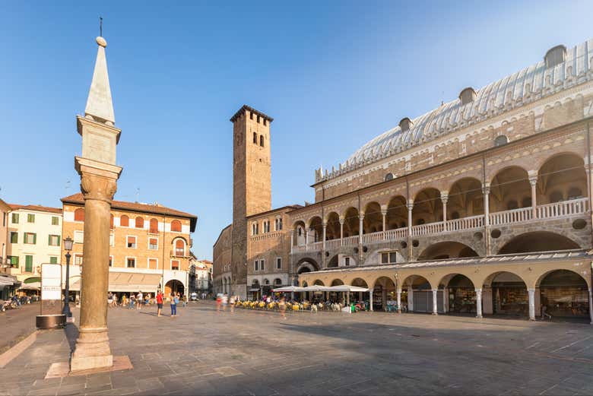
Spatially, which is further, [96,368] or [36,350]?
[36,350]

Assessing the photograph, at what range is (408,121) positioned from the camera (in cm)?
3641

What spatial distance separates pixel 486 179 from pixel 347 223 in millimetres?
15512

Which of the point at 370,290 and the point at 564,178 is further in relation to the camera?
the point at 370,290

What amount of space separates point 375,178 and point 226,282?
3224 cm

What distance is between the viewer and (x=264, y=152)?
178 ft

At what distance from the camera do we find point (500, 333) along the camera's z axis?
13.6m

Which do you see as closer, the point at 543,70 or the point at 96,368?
the point at 96,368

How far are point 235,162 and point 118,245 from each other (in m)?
19.8

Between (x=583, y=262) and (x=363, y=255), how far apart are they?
14.9 metres

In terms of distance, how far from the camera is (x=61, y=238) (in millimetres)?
40938

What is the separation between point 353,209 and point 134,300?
80.7 ft

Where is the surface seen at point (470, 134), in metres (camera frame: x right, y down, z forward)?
(13.00, -4.70, 28.39)

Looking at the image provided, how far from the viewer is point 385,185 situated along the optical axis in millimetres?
28625

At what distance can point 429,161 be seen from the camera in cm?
3091

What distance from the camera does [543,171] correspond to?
75.0 feet

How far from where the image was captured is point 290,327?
15.6 metres

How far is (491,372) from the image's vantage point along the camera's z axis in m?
7.31

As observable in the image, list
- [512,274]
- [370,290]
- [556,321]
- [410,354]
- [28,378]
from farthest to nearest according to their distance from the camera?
[370,290]
[512,274]
[556,321]
[410,354]
[28,378]

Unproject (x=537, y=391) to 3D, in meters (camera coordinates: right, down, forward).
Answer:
(3.83, 3.09, 6.07)

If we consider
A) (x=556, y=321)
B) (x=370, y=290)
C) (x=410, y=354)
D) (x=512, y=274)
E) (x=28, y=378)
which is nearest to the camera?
(x=28, y=378)

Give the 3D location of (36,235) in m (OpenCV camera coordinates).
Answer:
(-29.86, 4.27, 43.69)

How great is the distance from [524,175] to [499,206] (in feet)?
9.24
